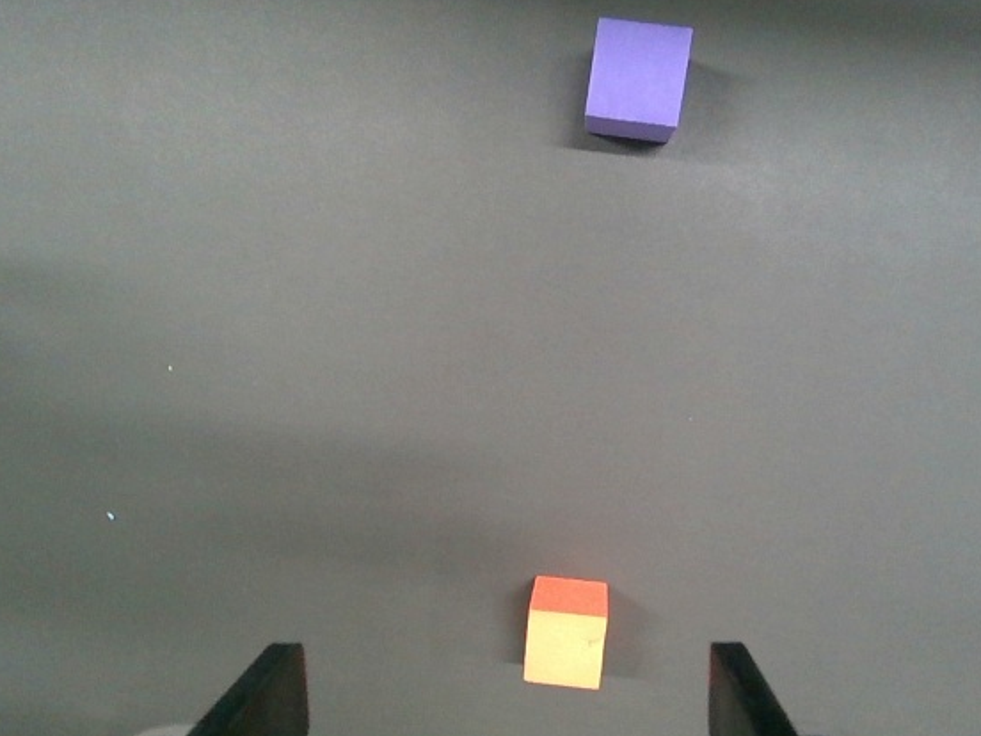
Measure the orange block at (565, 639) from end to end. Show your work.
True size: about 8.3 cm
Endpoints: (560, 685), (572, 579)
Size in the image = sqrt((572 - 560)^2 + (685 - 579)^2) = 107 px
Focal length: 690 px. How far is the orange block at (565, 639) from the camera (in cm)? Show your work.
Distance = focal length * true size / size in the image = 690 * 8.3 / 107 = 53.5 cm
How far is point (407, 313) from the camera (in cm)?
54.2
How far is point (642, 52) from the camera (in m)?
0.438
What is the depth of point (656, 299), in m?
0.524
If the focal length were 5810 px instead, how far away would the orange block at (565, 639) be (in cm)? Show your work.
Distance = focal length * true size / size in the image = 5810 * 8.3 / 107 = 450.7 cm
